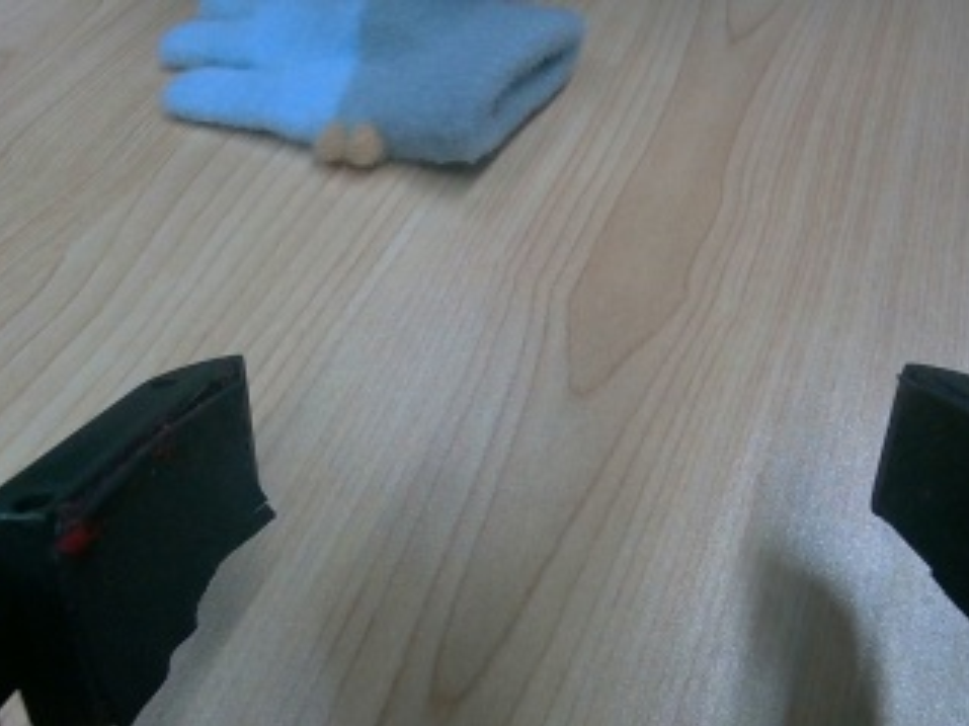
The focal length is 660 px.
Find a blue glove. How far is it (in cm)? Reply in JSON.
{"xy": [408, 80], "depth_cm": 16.2}
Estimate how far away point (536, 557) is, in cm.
11.0
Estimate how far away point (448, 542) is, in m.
0.113
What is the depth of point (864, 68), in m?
0.178
